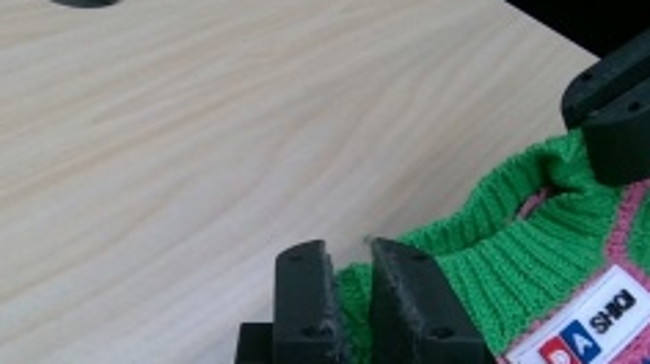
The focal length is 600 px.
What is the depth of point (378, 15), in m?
0.363
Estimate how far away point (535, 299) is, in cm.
12.8
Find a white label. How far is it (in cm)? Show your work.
Position in the image: (571, 348)
Opposite edges: (565, 309), (607, 359)
Size in the image = sqrt((607 - 565)**2 + (359 - 309)**2) = 65 px
Real size ~ 1.3 cm
Depth = focal length * real size / size in the image = 600 * 1.3 / 65 = 12.0 cm
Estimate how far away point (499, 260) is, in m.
0.135
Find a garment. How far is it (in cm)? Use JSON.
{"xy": [557, 244], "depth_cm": 14.6}
